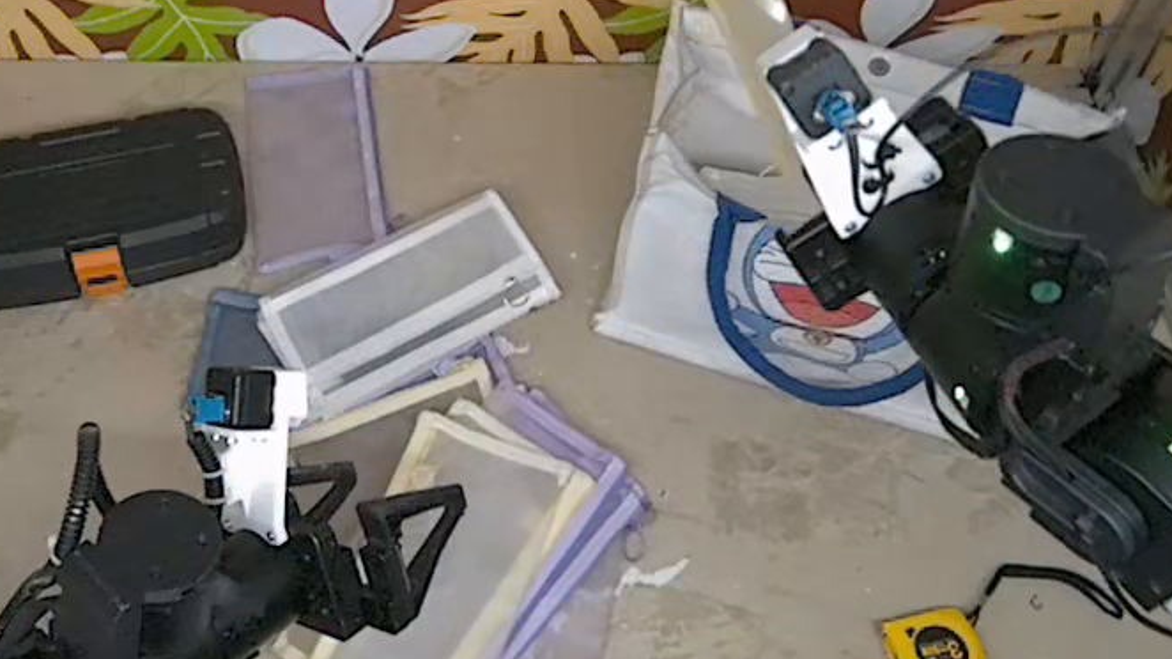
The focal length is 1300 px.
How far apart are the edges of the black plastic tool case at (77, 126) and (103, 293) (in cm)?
15.2
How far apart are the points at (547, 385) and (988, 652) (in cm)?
35.8
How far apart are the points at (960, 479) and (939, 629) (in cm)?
13.7
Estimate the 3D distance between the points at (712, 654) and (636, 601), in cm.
6.1
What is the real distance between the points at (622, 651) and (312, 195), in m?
0.465
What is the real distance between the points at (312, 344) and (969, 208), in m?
0.617
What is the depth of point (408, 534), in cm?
94.6
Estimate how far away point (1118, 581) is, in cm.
49.7
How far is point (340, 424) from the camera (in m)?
0.980
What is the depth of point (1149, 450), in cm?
48.2
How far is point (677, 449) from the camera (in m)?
0.995
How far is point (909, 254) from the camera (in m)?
0.576
